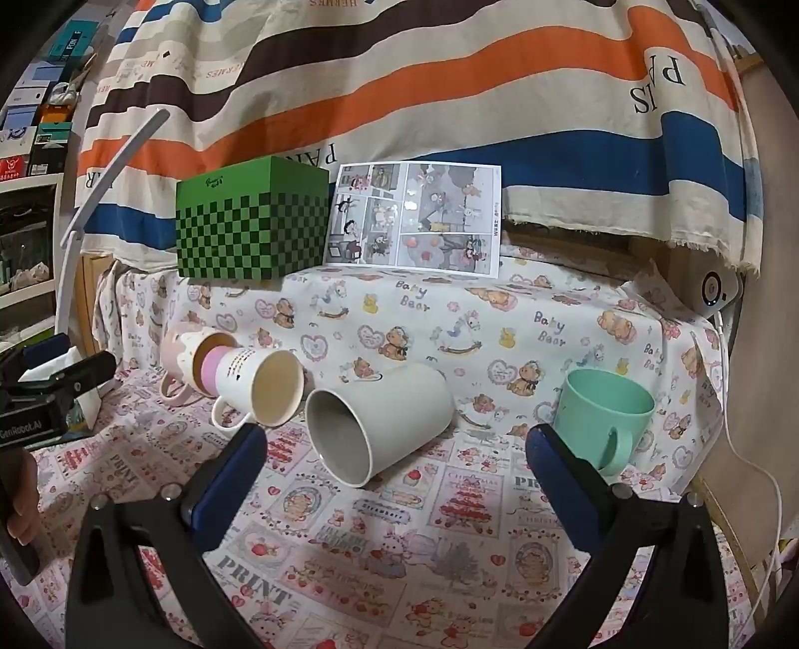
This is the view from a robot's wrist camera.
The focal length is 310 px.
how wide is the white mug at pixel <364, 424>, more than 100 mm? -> no
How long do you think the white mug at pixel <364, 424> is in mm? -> 133 mm
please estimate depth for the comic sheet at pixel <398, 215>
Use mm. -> 372 mm
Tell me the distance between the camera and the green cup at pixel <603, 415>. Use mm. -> 186 mm
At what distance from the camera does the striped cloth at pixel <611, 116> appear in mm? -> 193 mm
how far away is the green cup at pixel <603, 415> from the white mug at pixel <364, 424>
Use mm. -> 175 mm
